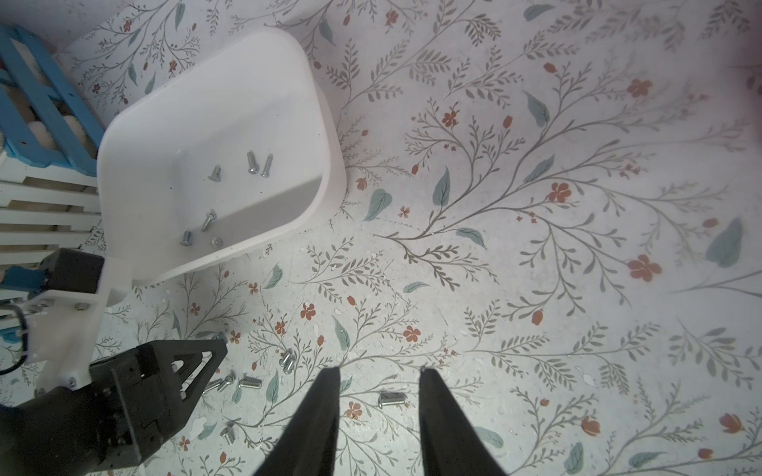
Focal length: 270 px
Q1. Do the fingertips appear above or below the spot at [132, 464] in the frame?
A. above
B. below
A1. A

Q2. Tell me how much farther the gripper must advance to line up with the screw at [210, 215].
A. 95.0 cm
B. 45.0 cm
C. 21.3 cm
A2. C

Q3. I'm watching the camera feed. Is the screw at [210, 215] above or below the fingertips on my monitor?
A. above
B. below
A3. A

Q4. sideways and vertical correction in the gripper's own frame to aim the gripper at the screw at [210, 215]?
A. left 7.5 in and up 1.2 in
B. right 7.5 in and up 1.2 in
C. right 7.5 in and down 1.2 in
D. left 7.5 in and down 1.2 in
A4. D

